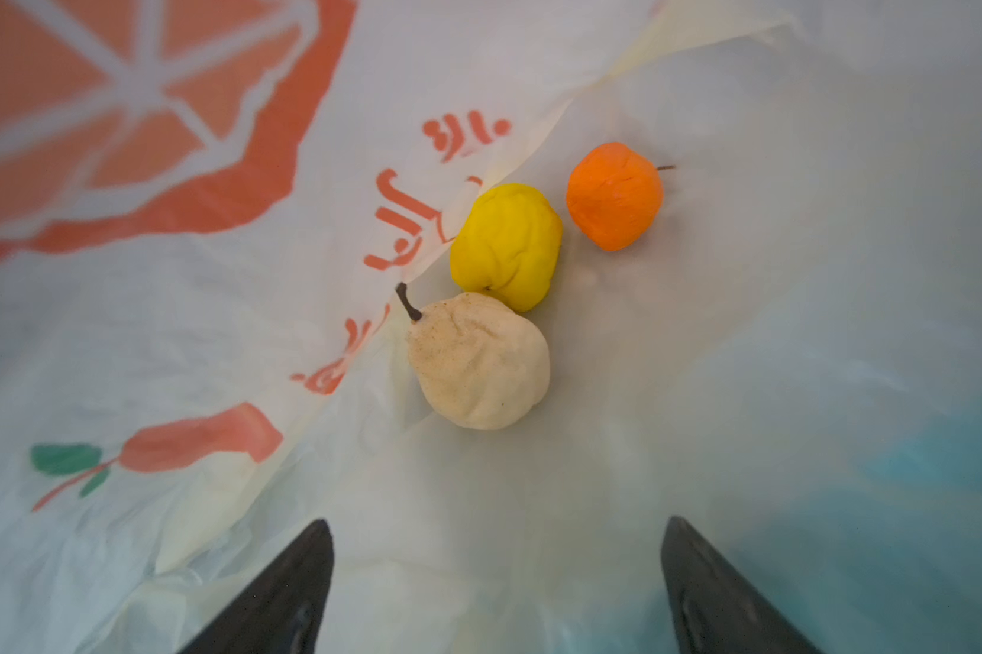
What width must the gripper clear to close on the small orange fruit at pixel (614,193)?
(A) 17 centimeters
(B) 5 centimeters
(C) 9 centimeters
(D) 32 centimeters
(B) 5 centimeters
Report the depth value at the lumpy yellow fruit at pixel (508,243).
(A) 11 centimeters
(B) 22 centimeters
(B) 22 centimeters
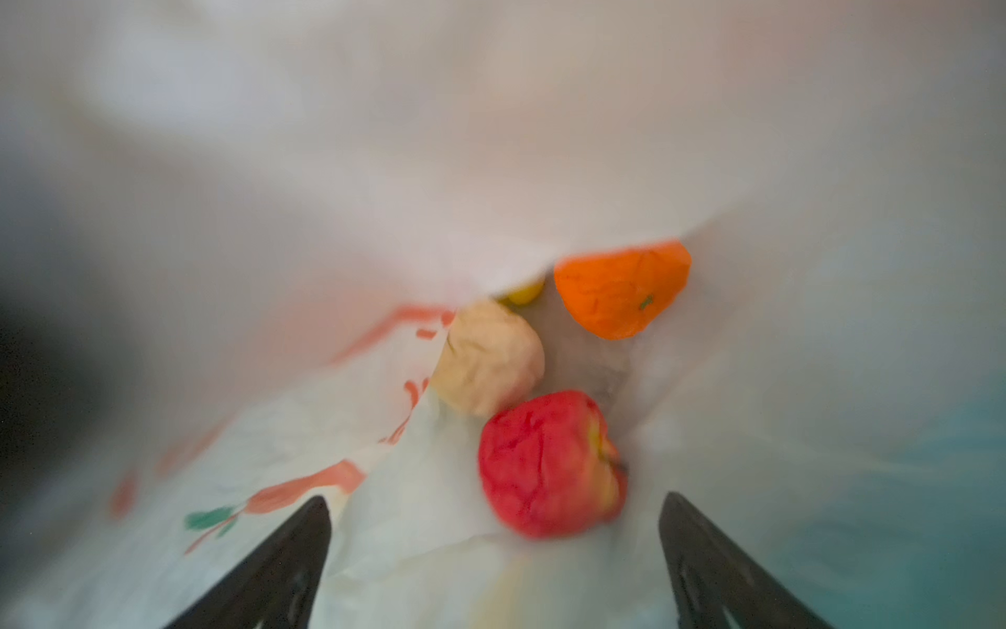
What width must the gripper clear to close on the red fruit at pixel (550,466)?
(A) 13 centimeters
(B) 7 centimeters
(B) 7 centimeters
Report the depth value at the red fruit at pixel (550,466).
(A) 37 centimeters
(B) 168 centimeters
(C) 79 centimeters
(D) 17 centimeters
(D) 17 centimeters
